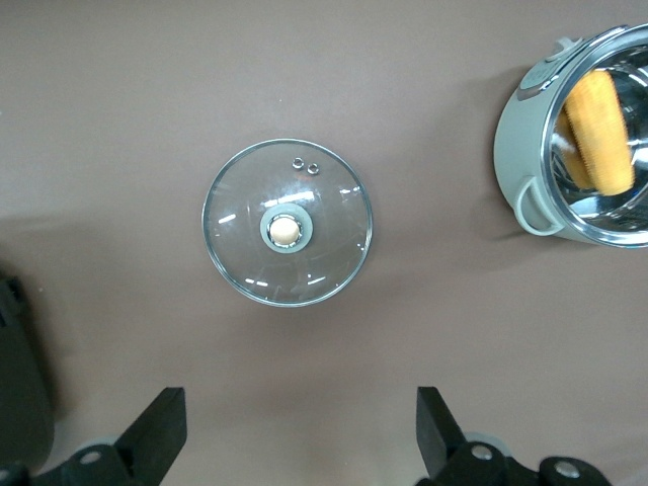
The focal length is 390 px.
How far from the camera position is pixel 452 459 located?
108 mm

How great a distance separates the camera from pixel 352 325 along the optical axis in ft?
1.927

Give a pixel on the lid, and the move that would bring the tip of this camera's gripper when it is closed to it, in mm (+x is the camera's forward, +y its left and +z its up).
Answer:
(289, 222), offset (341, 39, 95)

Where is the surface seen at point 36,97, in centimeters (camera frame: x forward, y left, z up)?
(51.1, 38.1, 19.7)

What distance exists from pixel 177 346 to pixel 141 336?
0.181 feet

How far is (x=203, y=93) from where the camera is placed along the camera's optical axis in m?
0.518

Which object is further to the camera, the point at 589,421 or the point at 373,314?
the point at 589,421

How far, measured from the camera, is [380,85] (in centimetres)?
52.4

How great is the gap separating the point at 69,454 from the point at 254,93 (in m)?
0.620

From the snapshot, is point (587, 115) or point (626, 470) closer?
point (587, 115)

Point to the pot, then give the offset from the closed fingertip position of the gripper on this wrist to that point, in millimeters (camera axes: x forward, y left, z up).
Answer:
(516, 152), offset (301, -237, 176)

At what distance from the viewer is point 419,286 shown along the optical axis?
0.579 metres

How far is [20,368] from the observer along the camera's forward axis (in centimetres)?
51.4

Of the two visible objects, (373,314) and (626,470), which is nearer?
(373,314)

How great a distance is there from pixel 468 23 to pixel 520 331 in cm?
44.7

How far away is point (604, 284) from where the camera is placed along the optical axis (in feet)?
1.934

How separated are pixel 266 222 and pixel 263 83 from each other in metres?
0.184

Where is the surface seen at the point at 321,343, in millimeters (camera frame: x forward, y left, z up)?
(591, 9, -145)

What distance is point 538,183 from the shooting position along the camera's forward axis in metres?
0.437
